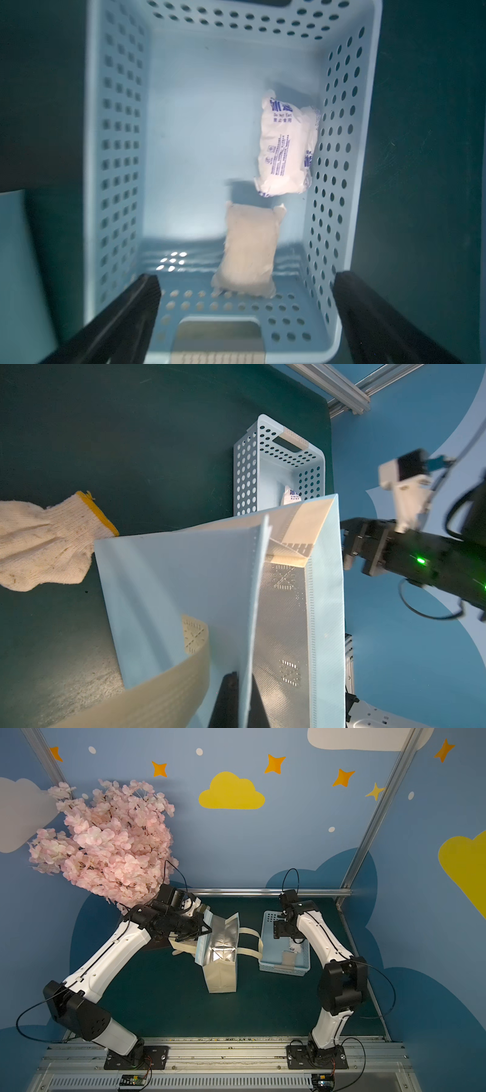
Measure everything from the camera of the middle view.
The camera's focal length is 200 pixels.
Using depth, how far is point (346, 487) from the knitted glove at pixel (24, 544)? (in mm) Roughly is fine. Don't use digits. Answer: Seven hundred thirty-three millimetres.
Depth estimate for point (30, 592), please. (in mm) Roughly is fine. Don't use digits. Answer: Two hundred twenty-eight millimetres.
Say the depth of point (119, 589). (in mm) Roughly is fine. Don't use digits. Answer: Two hundred eight millimetres.
